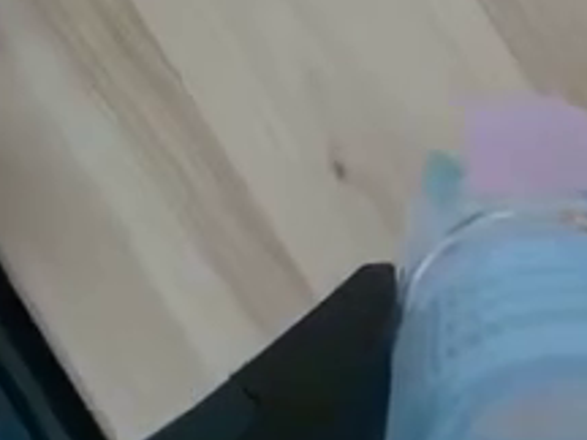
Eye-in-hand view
Q: depth of the surface at (x=47, y=172)
Report lengths in cm.
A: The camera's distance to the surface at (x=47, y=172) comes out to 32.4 cm.
Q: Checking: how far is the surface at (x=55, y=145) from the pink-capped medicine bottle at (x=553, y=392), in cm?
A: The distance of the surface at (x=55, y=145) from the pink-capped medicine bottle at (x=553, y=392) is about 27.0 cm.
Q: Which object has the greater depth, the pink-capped medicine bottle at (x=553, y=392) or the surface at (x=403, y=286)?
A: Of the pair the pink-capped medicine bottle at (x=553, y=392) and the surface at (x=403, y=286), the one farther out is the surface at (x=403, y=286).
